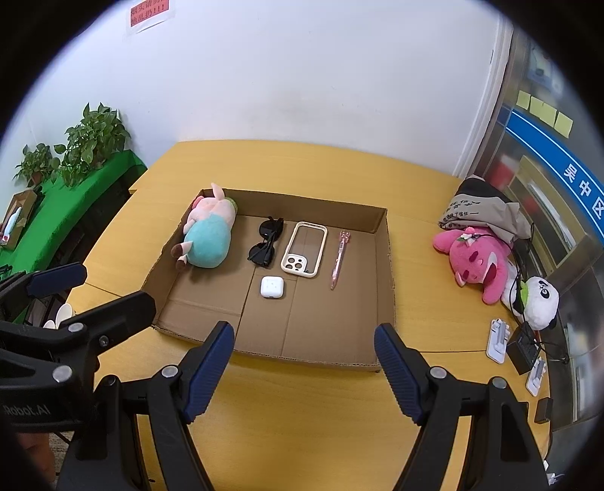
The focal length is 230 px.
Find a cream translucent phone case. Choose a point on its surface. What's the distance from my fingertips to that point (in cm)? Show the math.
Where the fingertips would meet: pixel (305, 325), depth ≈ 12.9 cm
Cream translucent phone case: pixel (302, 254), depth ≈ 51.0 cm
Forward = object depth - fingertip depth = 51.0 - 12.9 = 38.1 cm
Right of the fingertips ≈ -0.3 cm
Down from the fingertips ≈ -5.1 cm
Total distance = √(forward² + right² + down²) = √(38.1² + (-0.3)² + (-5.1)²) = 38.4 cm
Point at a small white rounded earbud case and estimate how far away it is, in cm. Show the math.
Pixel: (271, 285)
Opposite edges: (260, 286), (283, 287)
Size in pixels = √((283 - 260)² + (287 - 286)²) = 23 px
Actual size ≈ 4.4 cm
Depth = focal length · actual size / size in pixels = 230 · 4.4 / 23 = 44.0 cm
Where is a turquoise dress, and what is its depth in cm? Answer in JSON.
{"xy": [210, 234], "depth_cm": 41.5}
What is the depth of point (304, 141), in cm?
88.8
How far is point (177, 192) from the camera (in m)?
0.647
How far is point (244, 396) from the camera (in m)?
0.331
